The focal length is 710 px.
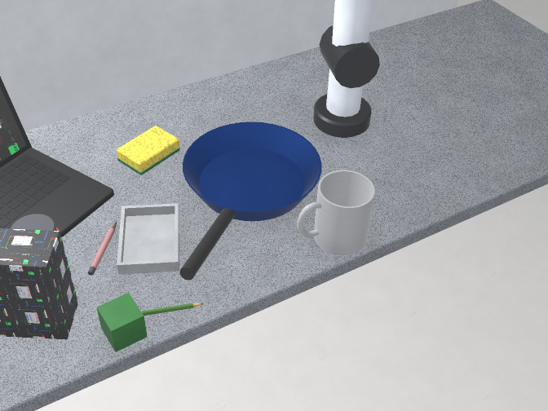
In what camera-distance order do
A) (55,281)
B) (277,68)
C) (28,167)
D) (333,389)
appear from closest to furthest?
(55,281) < (28,167) < (277,68) < (333,389)

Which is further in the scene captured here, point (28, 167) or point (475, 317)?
point (475, 317)

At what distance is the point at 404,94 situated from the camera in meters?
1.472

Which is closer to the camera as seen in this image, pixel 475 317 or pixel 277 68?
pixel 277 68

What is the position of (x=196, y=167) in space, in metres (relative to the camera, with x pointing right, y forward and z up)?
(-0.136, 1.257, 0.067)

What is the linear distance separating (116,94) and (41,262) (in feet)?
2.328

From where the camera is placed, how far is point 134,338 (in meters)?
0.996

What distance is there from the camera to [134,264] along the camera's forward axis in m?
1.082

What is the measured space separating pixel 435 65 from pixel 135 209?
762mm

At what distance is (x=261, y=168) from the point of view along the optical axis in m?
1.280

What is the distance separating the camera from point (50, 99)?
146.3cm

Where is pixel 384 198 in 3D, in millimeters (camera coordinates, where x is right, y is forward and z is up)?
(193, 1236, 12)

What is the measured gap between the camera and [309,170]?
4.117 ft

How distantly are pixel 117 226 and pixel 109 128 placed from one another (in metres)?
0.269

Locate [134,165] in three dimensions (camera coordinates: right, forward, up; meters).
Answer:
(-0.248, 1.260, 0.070)

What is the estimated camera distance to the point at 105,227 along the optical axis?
3.830 ft

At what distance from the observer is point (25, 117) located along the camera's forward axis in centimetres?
146.0

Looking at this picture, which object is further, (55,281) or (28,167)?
(28,167)

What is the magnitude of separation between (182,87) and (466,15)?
74.2 cm

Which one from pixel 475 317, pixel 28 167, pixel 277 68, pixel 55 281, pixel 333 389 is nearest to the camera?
pixel 55 281

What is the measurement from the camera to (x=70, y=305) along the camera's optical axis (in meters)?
1.011

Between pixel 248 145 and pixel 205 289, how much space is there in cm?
34.5

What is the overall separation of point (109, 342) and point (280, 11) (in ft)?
3.039
